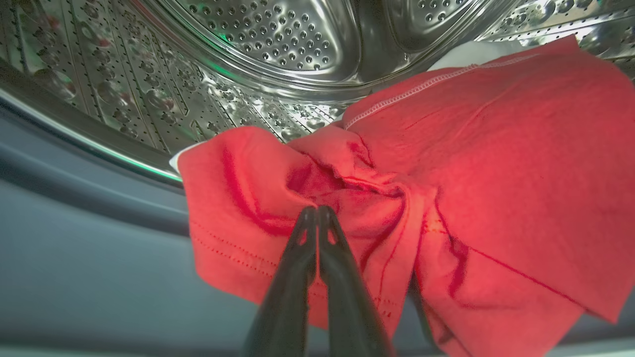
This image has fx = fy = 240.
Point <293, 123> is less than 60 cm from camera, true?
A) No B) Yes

B) Yes

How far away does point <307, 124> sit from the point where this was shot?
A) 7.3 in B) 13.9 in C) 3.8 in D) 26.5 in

B) 13.9 in

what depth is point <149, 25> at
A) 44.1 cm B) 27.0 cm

B) 27.0 cm

